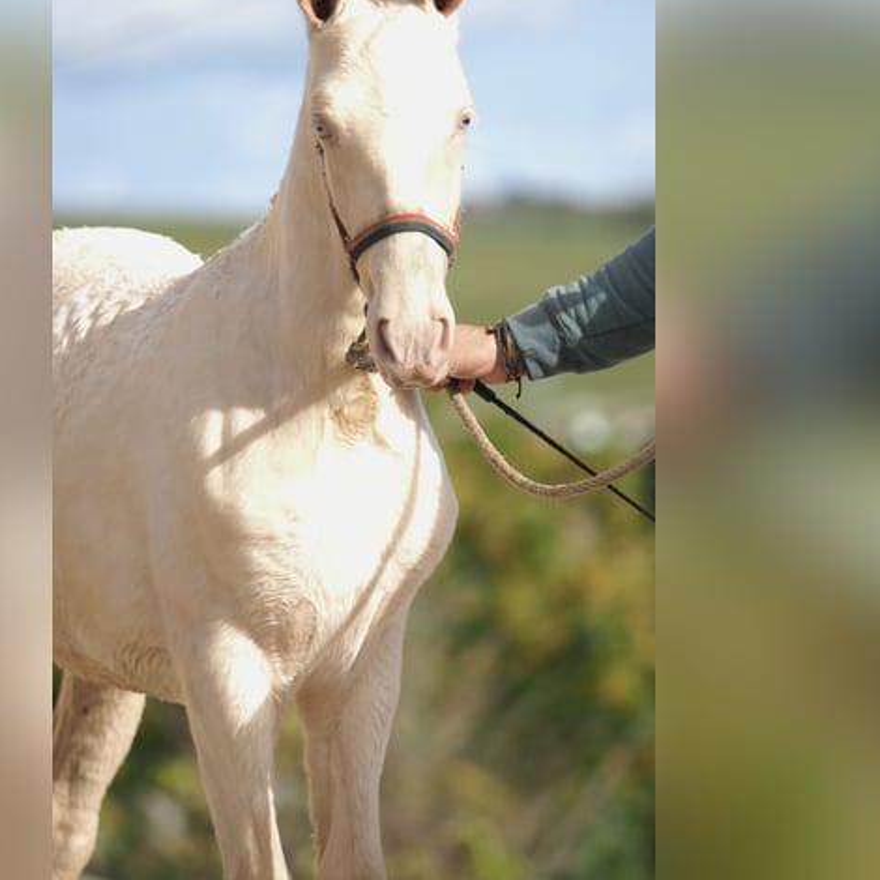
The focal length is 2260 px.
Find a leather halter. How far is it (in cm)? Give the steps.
Location: (388, 229)
Opposite edges: (330, 214), (457, 242)
Apparent size = √((457 − 330)² + (242 − 214)²) = 130 px
Physical size ≈ 18.0 cm
Depth = focal length × physical size / apparent size = 2260 × 18.0 / 130 = 312.9 cm
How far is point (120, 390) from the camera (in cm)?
376.9
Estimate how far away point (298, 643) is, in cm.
344.8
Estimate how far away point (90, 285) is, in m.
4.122
